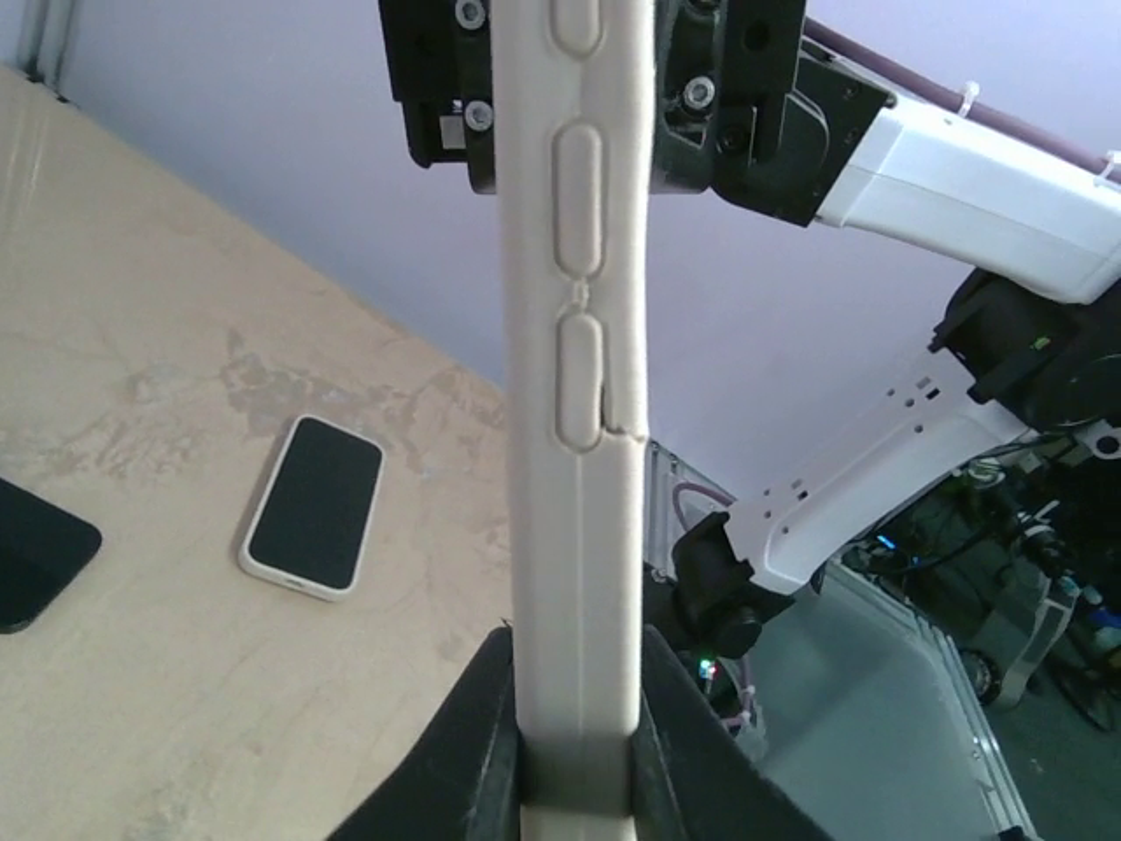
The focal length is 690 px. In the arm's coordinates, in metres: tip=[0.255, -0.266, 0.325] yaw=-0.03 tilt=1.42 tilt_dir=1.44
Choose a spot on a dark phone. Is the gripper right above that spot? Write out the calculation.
Dark phone: at (48, 544)
Going straight down, the gripper lands: below the picture
Error right in the picture ≈ -0.136 m
Error up in the picture ≈ 0.195 m
Picture right, in the arm's axes = (cos(yaw), sin(yaw)) = (cos(-0.03), sin(-0.03)) = (1.000, -0.030)
Picture up, in the arm's axes = (-sin(yaw), cos(yaw)) = (0.030, 1.000)
Move = error right × picture right + error up × picture up = -0.136 × (1.000, -0.030) + 0.195 × (0.030, 1.000) = (-0.130, 0.199) m
Goal = tip + move = (0.255, -0.266) + (-0.130, 0.199) = (0.125, -0.067) m
Distance to move = √((-0.130)² + 0.199²) = 0.238 m
Lined up (within 0.02 m)? 0.238 ≥ 0.02, so no
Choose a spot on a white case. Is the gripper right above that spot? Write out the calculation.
White case: at (247, 561)
Going straight down, the gripper lands: below the picture
Error right in the picture ≈ -0.041 m
Error up in the picture ≈ 0.232 m
Picture right, in the arm's axes = (cos(yaw), sin(yaw)) = (cos(-0.03), sin(-0.03)) = (1.000, -0.030)
Picture up, in the arm's axes = (-sin(yaw), cos(yaw)) = (0.030, 1.000)
Move = error right × picture right + error up × picture up = -0.041 × (1.000, -0.030) + 0.232 × (0.030, 1.000) = (-0.034, 0.233) m
Goal = tip + move = (0.255, -0.266) + (-0.034, 0.233) = (0.221, -0.033) m
Distance to move = √((-0.034)² + 0.233²) = 0.235 m
Lined up (within 0.02 m)? 0.235 ≥ 0.02, so no
